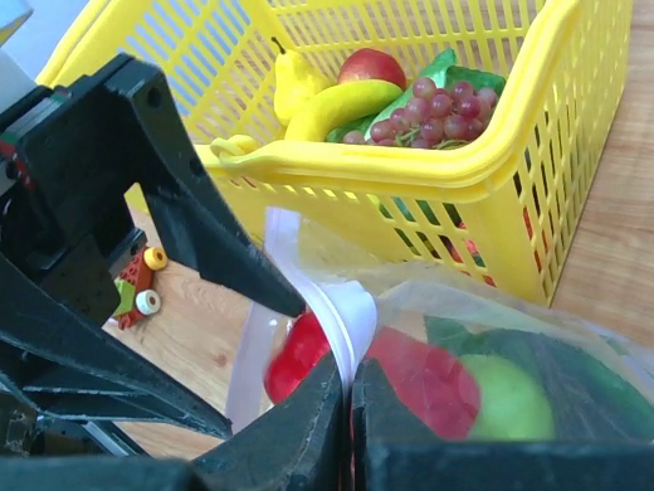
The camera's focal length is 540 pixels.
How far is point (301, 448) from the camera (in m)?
0.08
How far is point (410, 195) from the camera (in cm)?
24.0
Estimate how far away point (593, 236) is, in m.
0.44
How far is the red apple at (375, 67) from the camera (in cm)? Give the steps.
Real size ≈ 6.3 cm
Edge pixels: (342, 64), (402, 70)
Size in pixels = sqrt((402 - 342)^2 + (70 - 64)^2) = 60 px
Distance from the camera = focal length * real size / size in pixels = 540 * 6.3 / 60 = 56.7 cm
